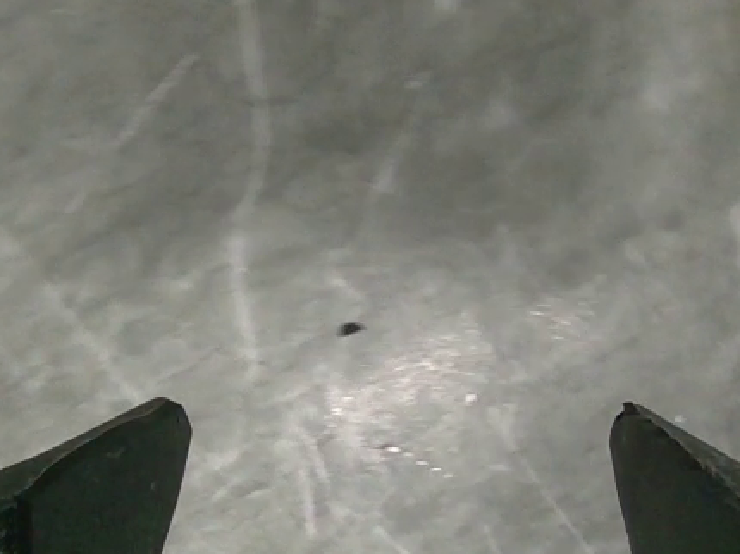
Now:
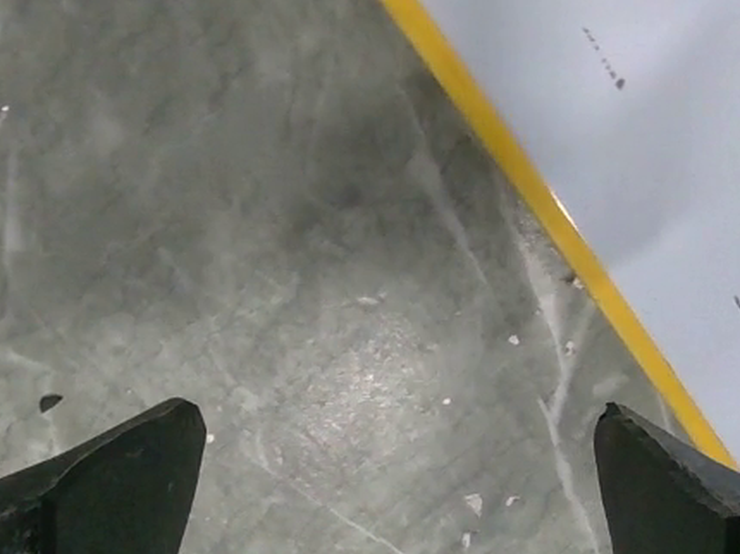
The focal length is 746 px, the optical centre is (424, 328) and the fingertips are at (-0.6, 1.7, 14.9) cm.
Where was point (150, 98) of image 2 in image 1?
[546, 96]
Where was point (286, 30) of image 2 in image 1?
[680, 70]
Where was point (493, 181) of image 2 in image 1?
out of view
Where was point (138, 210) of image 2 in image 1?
[496, 186]
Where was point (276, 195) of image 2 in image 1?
[613, 203]
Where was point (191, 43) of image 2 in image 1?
[599, 61]
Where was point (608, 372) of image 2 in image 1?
out of view
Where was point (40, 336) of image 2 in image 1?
[368, 270]
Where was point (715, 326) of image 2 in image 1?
out of view
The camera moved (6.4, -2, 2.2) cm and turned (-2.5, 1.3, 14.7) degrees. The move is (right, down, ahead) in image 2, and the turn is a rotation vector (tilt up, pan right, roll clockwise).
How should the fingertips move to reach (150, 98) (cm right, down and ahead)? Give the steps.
Match in image 1: (546, 96)
Lens distortion: small
Without the rotation = (546, 96) rotated by (2.5, -1.3, -14.7) degrees = (463, 39)
Shift in x = 463 - 150 = 313 px
Pixels from centre = 463 - 424 = 39 px
Depth = (focal length · move right - pixels from centre · move ahead) / shift = (746 · 6.4 - 39 · 2.2) / 313 = (4774.4 - 85.8) / 313 = 4688.6 / 313 = 15.0 cm
Right of the camera = (x - centre x) · depth / focal length = (150 - 424) · 15.0 / 746 = -5.5 cm
Down from the camera = (y - centre y) · depth / focal length = (98 - 328) · 15.0 / 746 = -4.6 cm
From the fingertips = (right, down, depth) - fingertips = (-5.5, -4.6, 15.0) - (-0.6, 1.7, 14.9) = (-4.9, -6.3, 0.1) cm
Between the fingers? no
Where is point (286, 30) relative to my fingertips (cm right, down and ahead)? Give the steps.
Match in image 1: (680, 70)
Lens distortion: small
Without the rotation = (680, 70) rotated by (2.5, -1.3, -14.7) degrees = (587, -20)
Shift in x = 587 - 286 = 301 px
Pixels from centre = 587 - 424 = 163 px
Depth = (focal length · move right - pixels from centre · move ahead) / shift = (746 · 6.4 - 163 · 2.2) / 301 = (4774.4 - 358.6) / 301 = 4415.8 / 301 = 14.7 cm
Right of the camera = (x - centre x) · depth / focal length = (286 - 424) · 14.7 / 746 = -2.7 cm
Down from the camera = (y - centre y) · depth / focal length = (30 - 328) · 14.7 / 746 = -5.9 cm
From the fingertips = (right, down, depth) - fingertips = (-2.7, -5.9, 14.7) - (-0.6, 1.7, 14.9) = (-2.1, -7.6, -0.2) cm
Between the fingers? no
